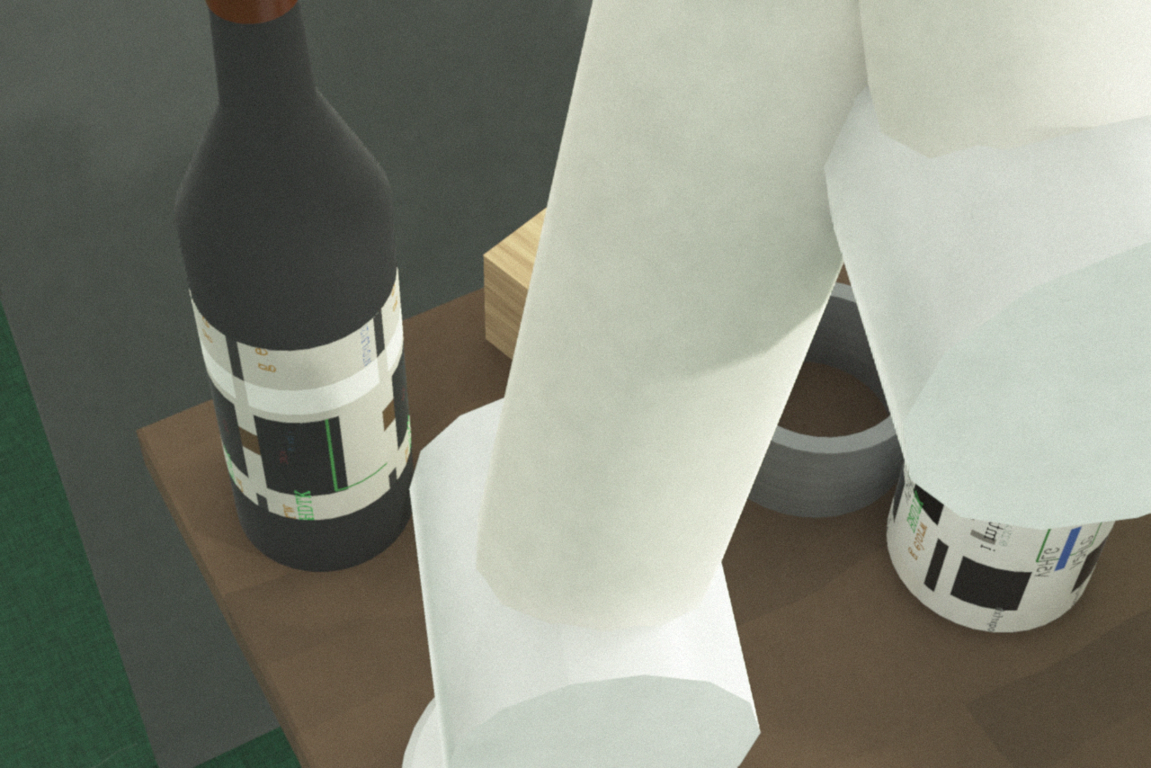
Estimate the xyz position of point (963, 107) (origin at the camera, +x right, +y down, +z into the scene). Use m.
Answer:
(0.073, -0.052, 0.367)

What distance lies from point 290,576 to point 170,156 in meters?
0.38

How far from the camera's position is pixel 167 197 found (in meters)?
1.13

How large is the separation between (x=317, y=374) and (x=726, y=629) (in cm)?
19.8

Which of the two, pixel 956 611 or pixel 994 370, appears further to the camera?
pixel 956 611

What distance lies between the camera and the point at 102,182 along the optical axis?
1095 millimetres

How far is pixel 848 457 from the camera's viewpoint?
0.80 m

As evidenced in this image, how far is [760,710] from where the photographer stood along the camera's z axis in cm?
78.1

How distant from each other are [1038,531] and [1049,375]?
1.238ft

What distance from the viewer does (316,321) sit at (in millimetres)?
685

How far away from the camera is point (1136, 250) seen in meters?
0.35

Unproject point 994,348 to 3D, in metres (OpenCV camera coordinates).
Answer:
(0.078, -0.007, 0.363)

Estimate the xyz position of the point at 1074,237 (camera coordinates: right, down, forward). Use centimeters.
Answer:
(8.9, -2.6, 35.2)

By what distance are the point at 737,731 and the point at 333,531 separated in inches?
9.90

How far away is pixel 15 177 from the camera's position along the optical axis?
41.75 inches

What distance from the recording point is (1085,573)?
0.78 metres

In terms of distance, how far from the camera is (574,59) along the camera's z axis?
4.012 ft

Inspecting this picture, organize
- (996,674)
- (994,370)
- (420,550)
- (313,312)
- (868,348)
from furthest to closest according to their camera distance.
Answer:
(868,348)
(996,674)
(313,312)
(420,550)
(994,370)

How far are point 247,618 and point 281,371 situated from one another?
0.14 metres

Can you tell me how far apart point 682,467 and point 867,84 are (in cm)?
13.4

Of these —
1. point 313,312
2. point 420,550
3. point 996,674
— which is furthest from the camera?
point 996,674

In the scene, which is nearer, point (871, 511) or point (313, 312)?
point (313, 312)
